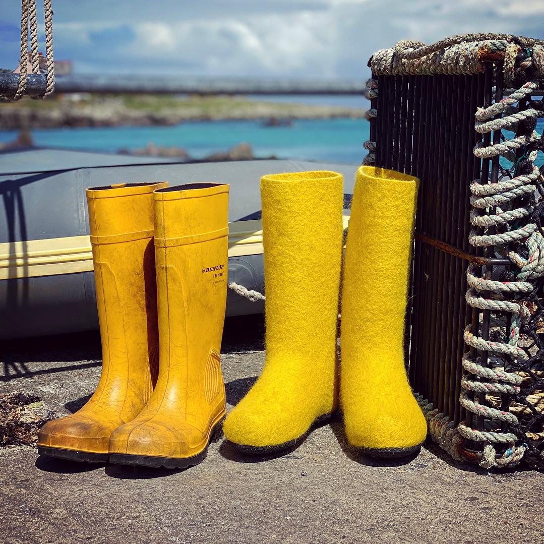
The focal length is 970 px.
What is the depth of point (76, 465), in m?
1.304
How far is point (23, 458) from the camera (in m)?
1.332
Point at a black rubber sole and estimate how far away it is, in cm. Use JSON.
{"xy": [166, 460], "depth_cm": 125.5}
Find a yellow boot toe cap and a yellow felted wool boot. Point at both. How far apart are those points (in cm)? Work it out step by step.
Yellow boot toe cap: at (76, 434), depth ≈ 128.0 cm
Yellow felted wool boot: at (379, 316), depth ≈ 133.4 cm
Offset in the image plane ≈ 43.2 cm
Depth offset = 133.4 − 128.0 = 5.4 cm
Distance = √(offset in the image plane² + depth offset²) = √(43.2² + 5.4²) = 43.5 cm
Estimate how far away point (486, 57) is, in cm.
119.1
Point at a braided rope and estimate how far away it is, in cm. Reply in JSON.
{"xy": [247, 293], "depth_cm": 167.2}
